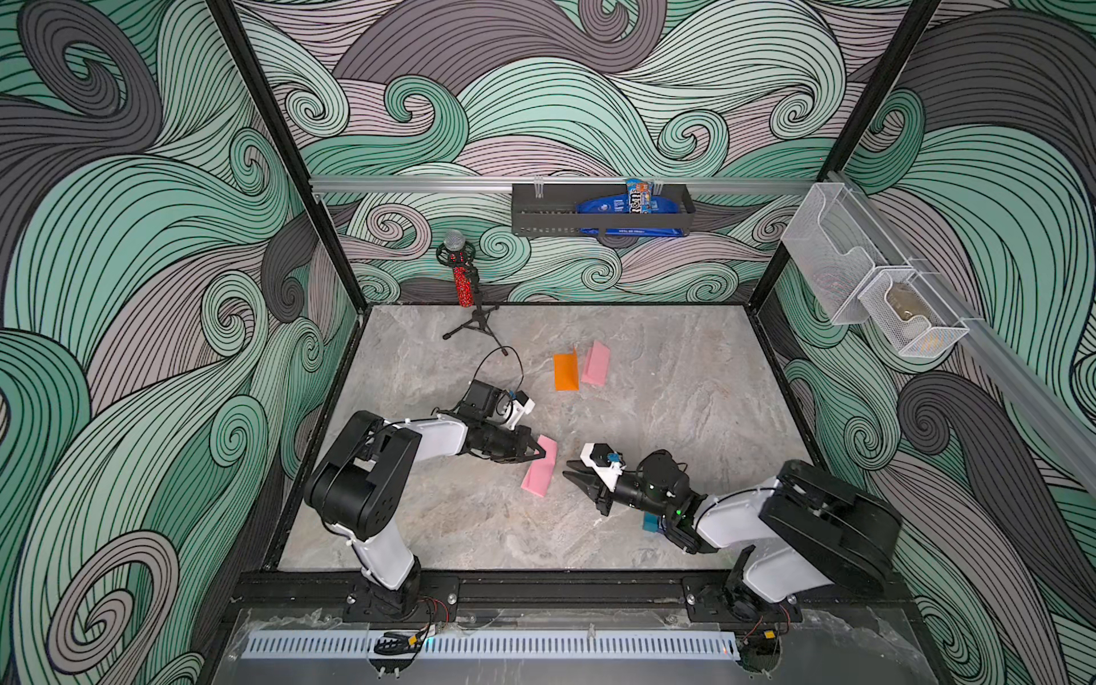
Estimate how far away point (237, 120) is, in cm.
77.9
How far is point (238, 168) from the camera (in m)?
0.778
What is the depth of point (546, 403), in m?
1.022
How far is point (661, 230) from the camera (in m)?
0.919
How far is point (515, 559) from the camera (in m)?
0.798
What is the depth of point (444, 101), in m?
0.853
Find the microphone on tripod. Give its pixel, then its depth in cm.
(455, 252), 100.3 cm
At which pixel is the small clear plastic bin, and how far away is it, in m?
(909, 313), 0.671 m
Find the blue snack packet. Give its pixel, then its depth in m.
(639, 200), 0.917 m
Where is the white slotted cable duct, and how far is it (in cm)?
(444, 643), 71.1 cm
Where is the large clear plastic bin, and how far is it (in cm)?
(834, 248), 80.1 cm
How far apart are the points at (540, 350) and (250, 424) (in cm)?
66.3
